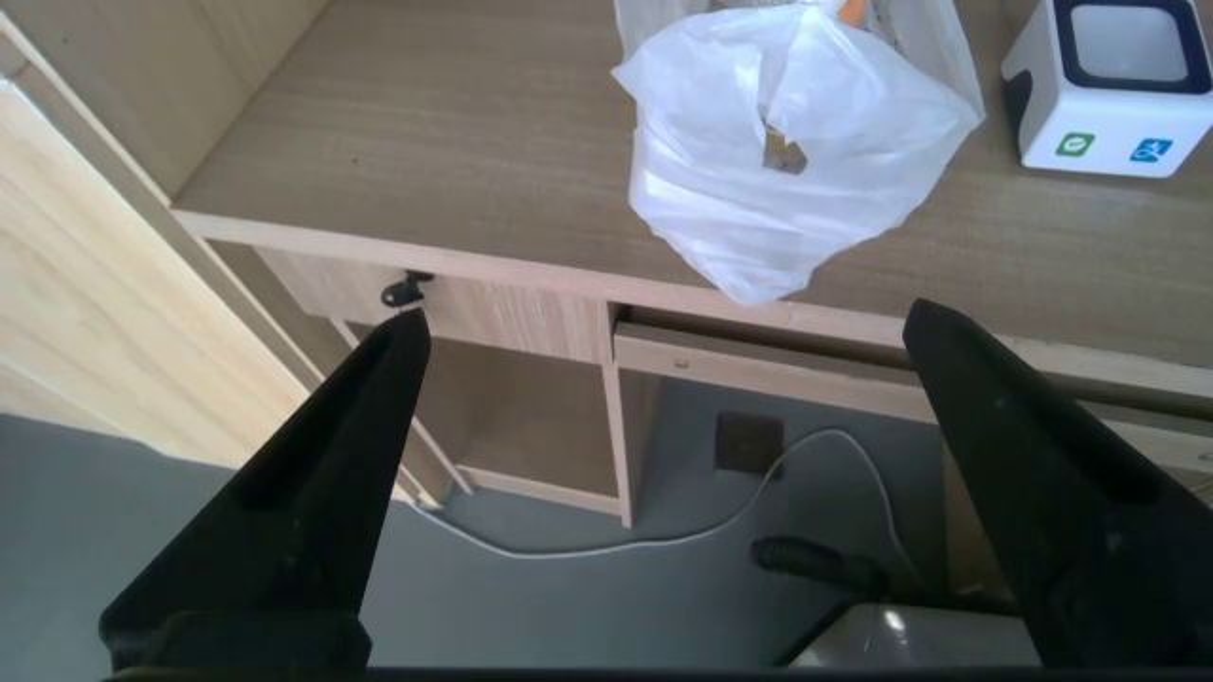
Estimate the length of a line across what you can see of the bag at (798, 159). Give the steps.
Actual size: about 15.9 cm
Opposite edges: (642, 42), (889, 228)
Apparent size = sqrt((889 - 642)^2 + (228 - 42)^2) = 309 px
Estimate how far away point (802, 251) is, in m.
0.353
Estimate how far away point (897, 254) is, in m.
0.391
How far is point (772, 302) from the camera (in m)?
0.377
